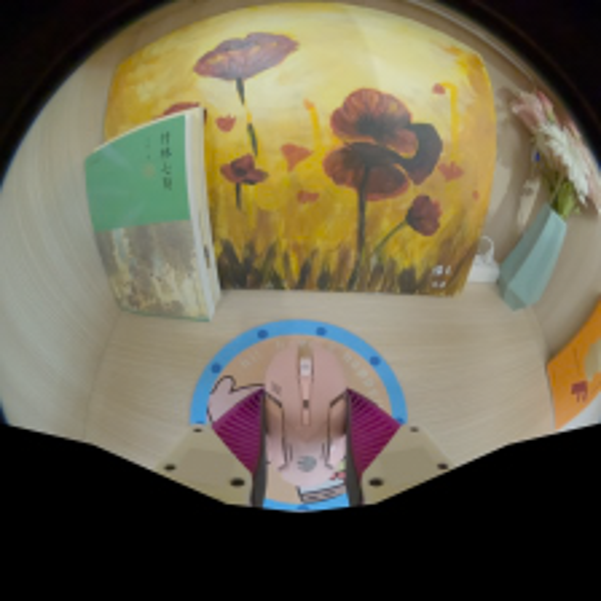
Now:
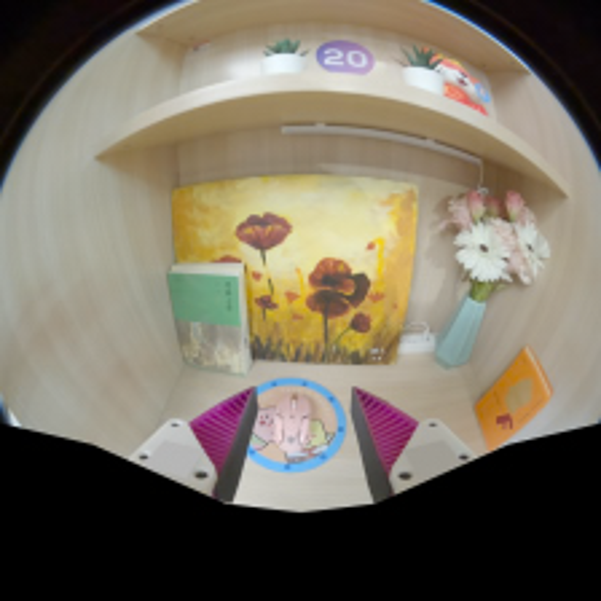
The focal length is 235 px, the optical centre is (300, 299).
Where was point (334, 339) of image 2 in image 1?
[375, 243]
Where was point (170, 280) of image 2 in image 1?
[87, 169]
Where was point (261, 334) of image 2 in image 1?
[234, 236]
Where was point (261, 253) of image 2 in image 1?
[237, 85]
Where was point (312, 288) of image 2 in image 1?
[338, 138]
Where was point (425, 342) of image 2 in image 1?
[487, 267]
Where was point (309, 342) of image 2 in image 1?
[329, 248]
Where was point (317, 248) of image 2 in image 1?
[347, 74]
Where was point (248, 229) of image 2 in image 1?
[217, 57]
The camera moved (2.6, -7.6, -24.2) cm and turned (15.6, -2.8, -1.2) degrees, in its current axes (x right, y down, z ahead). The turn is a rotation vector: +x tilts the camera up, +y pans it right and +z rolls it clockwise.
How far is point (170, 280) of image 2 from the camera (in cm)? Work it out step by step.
Same point in image 1: (87, 169)
Lens distortion: too large to triangulate
Depth ≈ 44.1 cm
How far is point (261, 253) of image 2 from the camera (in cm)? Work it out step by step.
Same point in image 1: (237, 85)
Lens distortion: too large to triangulate
Depth ≈ 44.4 cm
